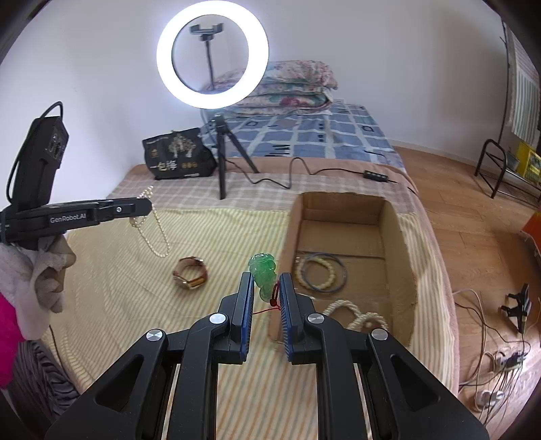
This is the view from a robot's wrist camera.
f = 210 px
Query: Could you estimate how far the surface at (338, 57) is from the camera? Reply in plain English.
Result: Looks like 1.058m.
Query: Is the surface at (421, 247) nearer than 0.7m to the camera or not?
Result: Yes.
Query: is the surface at (157, 236) closer than 0.3m to the camera
Result: No.
Query: What's the camera's distance to the surface at (248, 177)? Reply in plain English.
Result: The camera is 0.543m from the surface at (248, 177).
Query: Of the two, the surface at (220, 160) and the surface at (367, 266), which is closest to the camera? Reply in plain English.
Result: Pretty sure it's the surface at (367, 266).
Query: I'd like the distance from the camera to the surface at (194, 262). Reply in plain English.
Result: Maybe 0.343m.
Query: I'm wondering how far the surface at (157, 236) is from the surface at (220, 160). Reply in plain English.
Result: Close to 0.227m.
